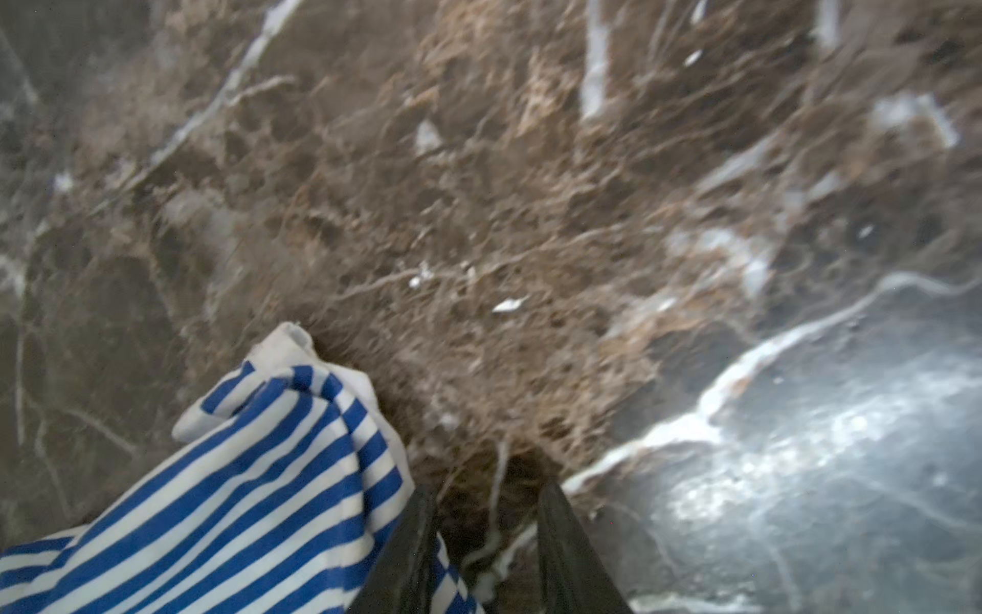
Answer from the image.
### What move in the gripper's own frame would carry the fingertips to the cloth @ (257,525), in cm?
Roughly 6.6 centimeters left, 0.9 centimeters down and 0.1 centimeters back.

